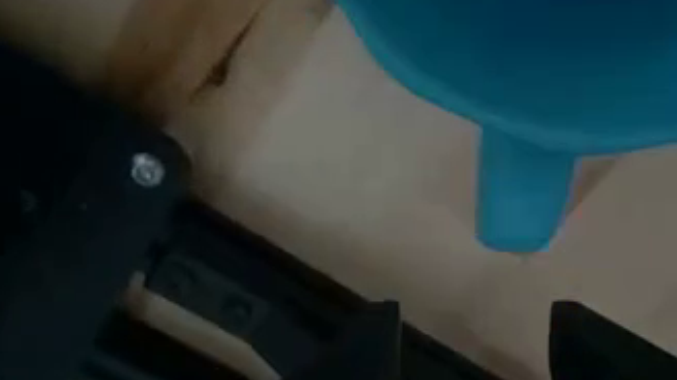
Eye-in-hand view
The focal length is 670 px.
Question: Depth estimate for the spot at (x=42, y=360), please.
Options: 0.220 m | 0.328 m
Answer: 0.220 m

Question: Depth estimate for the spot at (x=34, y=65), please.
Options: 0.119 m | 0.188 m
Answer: 0.188 m

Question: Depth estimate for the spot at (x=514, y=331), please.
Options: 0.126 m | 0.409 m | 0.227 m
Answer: 0.227 m

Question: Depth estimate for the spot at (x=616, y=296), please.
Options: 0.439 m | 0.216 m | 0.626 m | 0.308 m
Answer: 0.216 m

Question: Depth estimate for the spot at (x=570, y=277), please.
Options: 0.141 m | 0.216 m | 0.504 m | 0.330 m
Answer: 0.216 m

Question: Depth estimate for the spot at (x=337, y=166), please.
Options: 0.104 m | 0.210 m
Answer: 0.210 m

